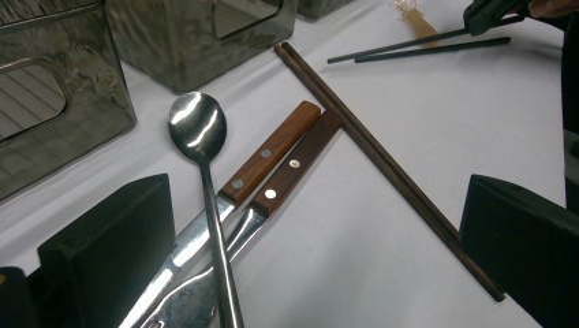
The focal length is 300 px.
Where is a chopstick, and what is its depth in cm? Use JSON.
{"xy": [430, 215], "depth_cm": 17.4}
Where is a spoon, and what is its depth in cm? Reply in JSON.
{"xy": [198, 123], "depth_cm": 18.6}
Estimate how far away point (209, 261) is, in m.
0.138
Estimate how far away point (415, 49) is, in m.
0.314
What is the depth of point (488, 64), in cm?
32.6
